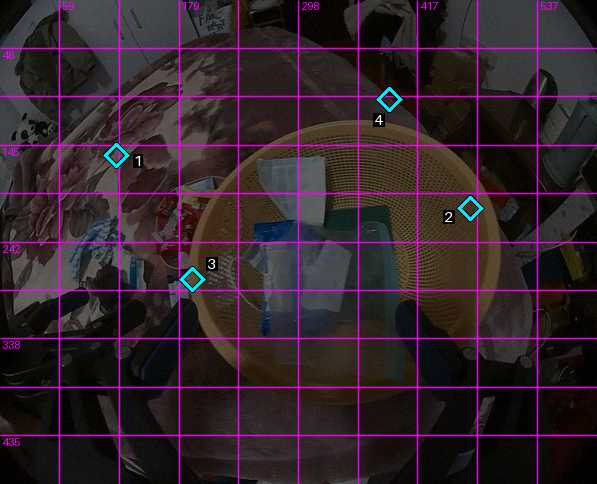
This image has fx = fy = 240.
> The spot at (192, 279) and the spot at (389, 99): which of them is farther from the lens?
The spot at (389, 99) is farther.
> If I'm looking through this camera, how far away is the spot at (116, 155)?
It's 51.2 centimetres away.
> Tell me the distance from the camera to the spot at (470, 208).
Maybe 16.7 centimetres.
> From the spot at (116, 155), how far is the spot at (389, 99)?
About 75.5 centimetres, straight-line.
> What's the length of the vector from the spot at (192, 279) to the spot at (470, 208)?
Roughly 25.6 centimetres.
